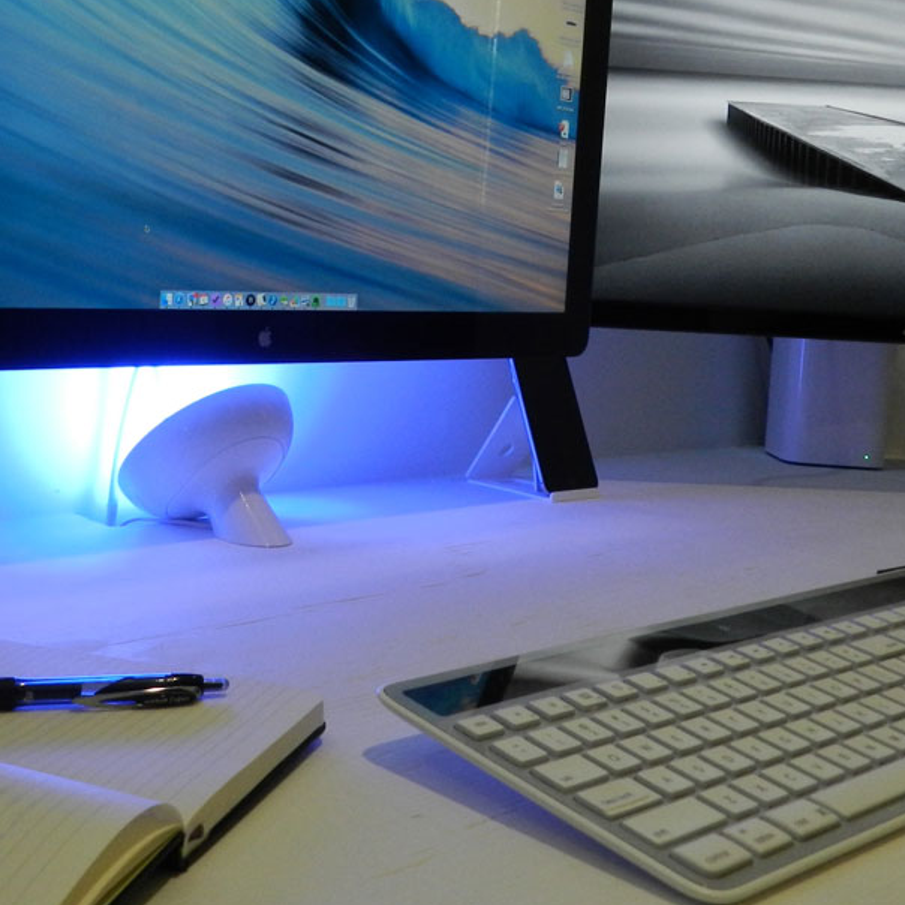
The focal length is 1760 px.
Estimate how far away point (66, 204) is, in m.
0.883
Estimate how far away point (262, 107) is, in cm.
96.3
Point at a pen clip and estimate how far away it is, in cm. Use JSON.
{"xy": [149, 691], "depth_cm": 66.2}
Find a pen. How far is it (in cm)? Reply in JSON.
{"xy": [36, 692], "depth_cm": 66.0}
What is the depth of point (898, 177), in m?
1.338
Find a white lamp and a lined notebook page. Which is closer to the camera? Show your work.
White lamp: at (215, 463), depth ≈ 102.9 cm
Lined notebook page: at (57, 736), depth ≈ 63.6 cm
Compare the depths: 63.6 < 102.9
Answer: lined notebook page
